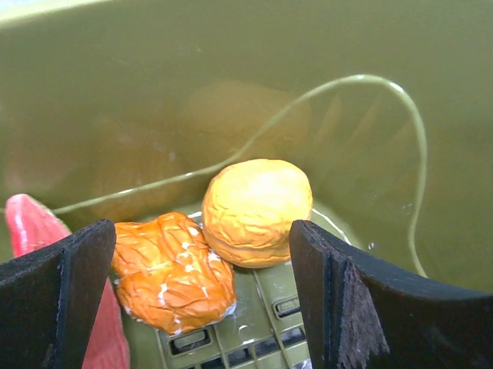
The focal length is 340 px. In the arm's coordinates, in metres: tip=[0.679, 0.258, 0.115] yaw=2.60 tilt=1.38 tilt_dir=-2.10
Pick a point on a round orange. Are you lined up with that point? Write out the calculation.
Round orange: pixel (257, 211)
Going straight down, the gripper lands at: (206, 254)
Offset right in the picture ≈ 0.026 m
Offset up in the picture ≈ 0.010 m
Picture right, in the arm's axes = (cos(yaw), sin(yaw)) = (cos(2.60), sin(2.60)) = (-0.857, 0.516)
Picture up, in the arm's axes = (-sin(yaw), cos(yaw)) = (-0.516, -0.857)
Move = offset right · picture right + offset up · picture up = 0.026 · (-0.857, 0.516) + 0.010 · (-0.516, -0.857) = (-0.027, 0.005) m
Goal = tip + move = (0.679, 0.258) + (-0.027, 0.005) = (0.652, 0.263) m
Length of the move = √((-0.027)² + 0.005²) = 0.027 m
Lined up (within 0.02 m)? 0.027 ≥ 0.02, so no
